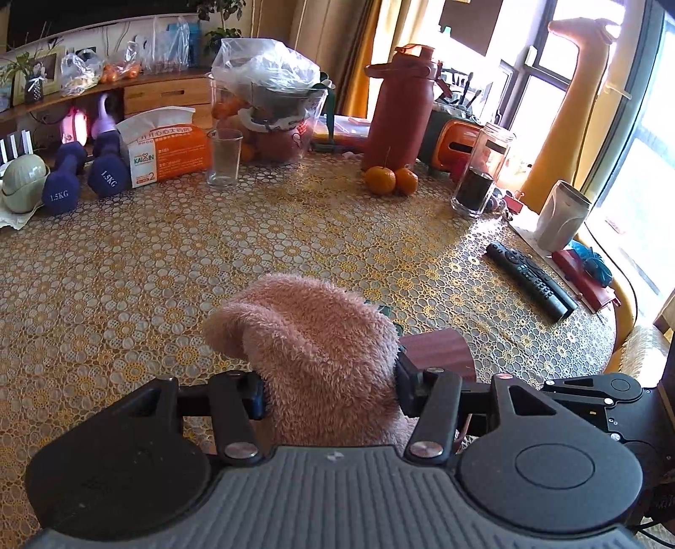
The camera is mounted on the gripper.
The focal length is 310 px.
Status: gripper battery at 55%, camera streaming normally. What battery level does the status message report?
55%

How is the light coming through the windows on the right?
Very bright, partly washed out

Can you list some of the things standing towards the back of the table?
There are dumbbells, an orange tissue pack, a drinking glass, a clear container of fruit, a red flask and two oranges.

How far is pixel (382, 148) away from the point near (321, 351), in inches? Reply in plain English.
The vector from pixel (382, 148) to the point near (321, 351) has a length of 19.8 in.

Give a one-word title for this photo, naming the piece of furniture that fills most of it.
Table

